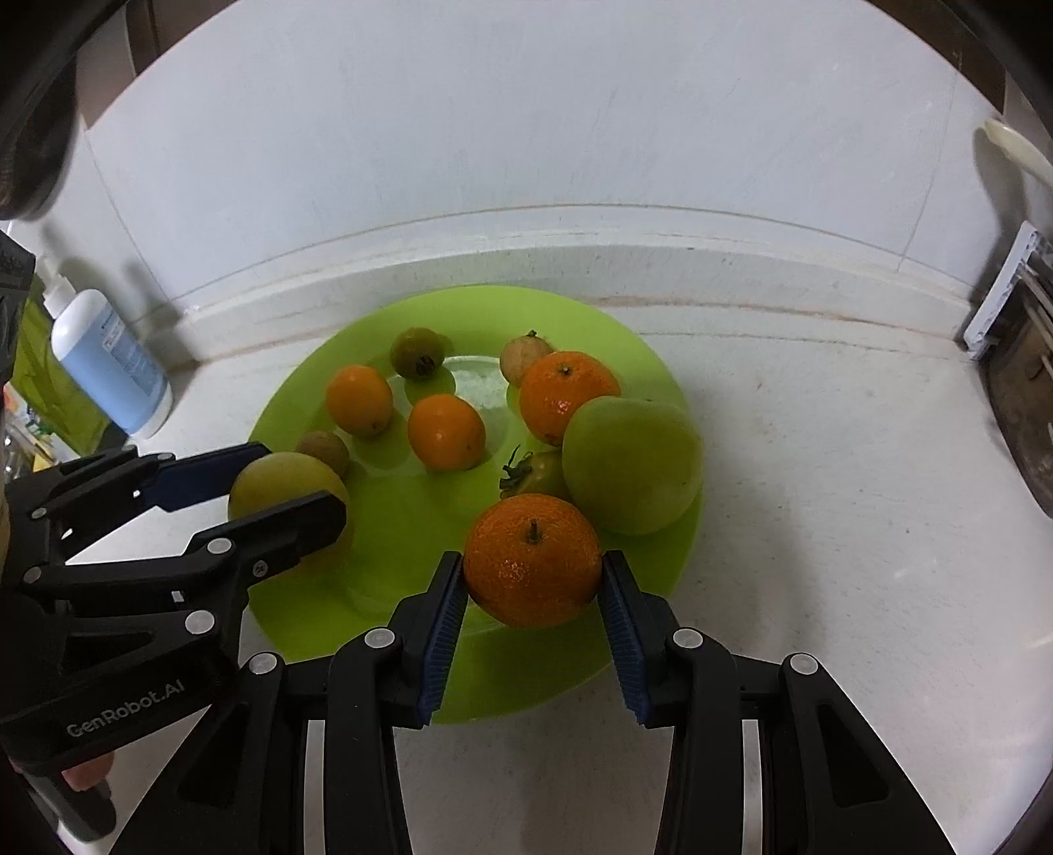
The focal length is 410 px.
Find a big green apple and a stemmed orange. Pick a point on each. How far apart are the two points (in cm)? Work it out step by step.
Big green apple: at (632, 464), depth ≈ 11.6 cm
Stemmed orange: at (534, 560), depth ≈ 10.1 cm
Gap in the image plane ≈ 3.8 cm
Depth gap = 11.6 − 10.1 = 1.5 cm
Straight-line distance = √(gap in the image plane² + depth gap²) = √(3.8² + 1.5²) = 4.1 cm
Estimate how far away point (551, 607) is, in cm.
10.2
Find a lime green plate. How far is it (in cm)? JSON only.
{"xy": [593, 316], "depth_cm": 20.4}
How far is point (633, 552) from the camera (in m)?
0.14
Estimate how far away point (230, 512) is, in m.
0.12
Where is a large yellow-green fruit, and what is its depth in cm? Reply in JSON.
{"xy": [277, 484], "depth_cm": 12.1}
